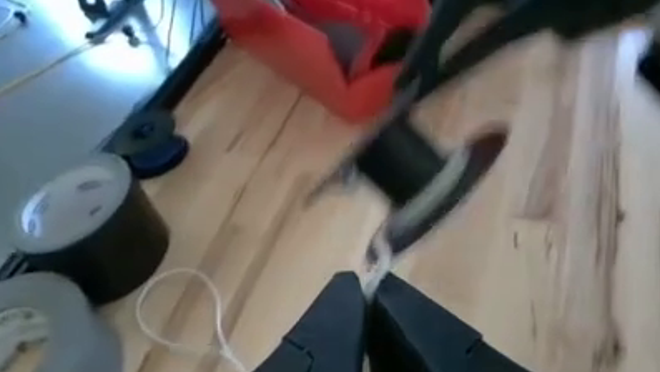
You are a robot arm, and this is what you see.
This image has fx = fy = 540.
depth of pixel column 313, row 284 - 405 mm
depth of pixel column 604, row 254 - 372 mm
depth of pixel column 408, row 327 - 78 mm
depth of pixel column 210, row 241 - 459 mm
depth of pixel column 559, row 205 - 409 mm
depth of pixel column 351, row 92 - 488 mm
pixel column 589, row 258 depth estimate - 372 mm
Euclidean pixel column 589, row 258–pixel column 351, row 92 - 237 mm
